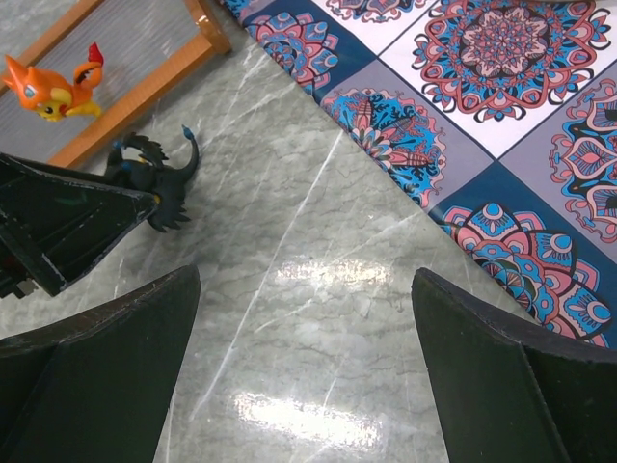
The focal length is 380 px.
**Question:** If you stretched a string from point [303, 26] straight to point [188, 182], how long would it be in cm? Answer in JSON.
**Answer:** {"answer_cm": 15.7}

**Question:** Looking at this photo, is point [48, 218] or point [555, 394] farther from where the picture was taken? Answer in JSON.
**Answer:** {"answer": "point [48, 218]"}

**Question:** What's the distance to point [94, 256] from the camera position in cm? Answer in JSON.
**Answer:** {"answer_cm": 22.6}

